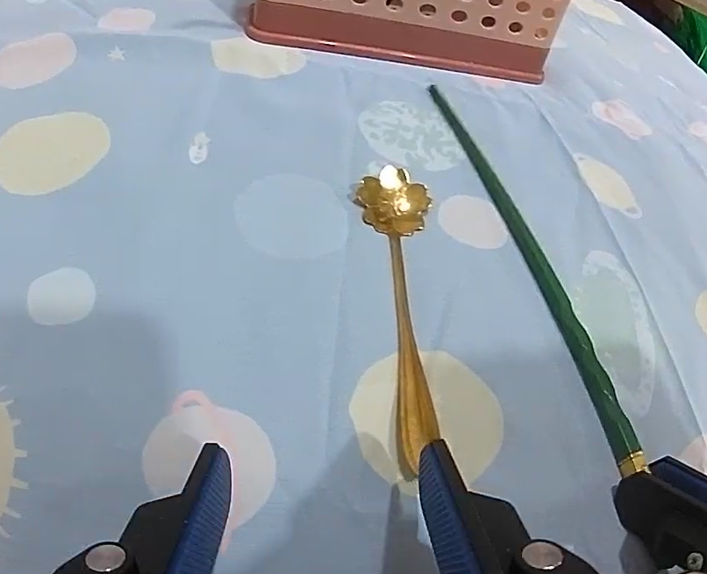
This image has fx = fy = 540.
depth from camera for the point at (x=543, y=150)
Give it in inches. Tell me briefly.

The point at (x=543, y=150) is at a depth of 9.9 inches.

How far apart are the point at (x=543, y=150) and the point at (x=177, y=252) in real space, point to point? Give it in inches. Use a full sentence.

The Euclidean distance from the point at (x=543, y=150) to the point at (x=177, y=252) measures 7.1 inches.

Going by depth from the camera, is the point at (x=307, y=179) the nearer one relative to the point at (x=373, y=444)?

No.

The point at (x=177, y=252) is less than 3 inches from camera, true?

No.

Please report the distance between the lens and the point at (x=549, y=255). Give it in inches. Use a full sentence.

Looking through the camera, the point at (x=549, y=255) is about 8.0 inches away.

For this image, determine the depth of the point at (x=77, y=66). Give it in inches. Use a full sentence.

The image puts the point at (x=77, y=66) at a depth of 9.2 inches.

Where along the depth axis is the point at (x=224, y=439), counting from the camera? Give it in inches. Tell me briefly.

The scene depth at the point at (x=224, y=439) is 5.4 inches.

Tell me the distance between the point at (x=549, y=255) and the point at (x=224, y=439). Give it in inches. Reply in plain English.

Straight-line distance, the point at (x=549, y=255) to the point at (x=224, y=439): 5.6 inches.

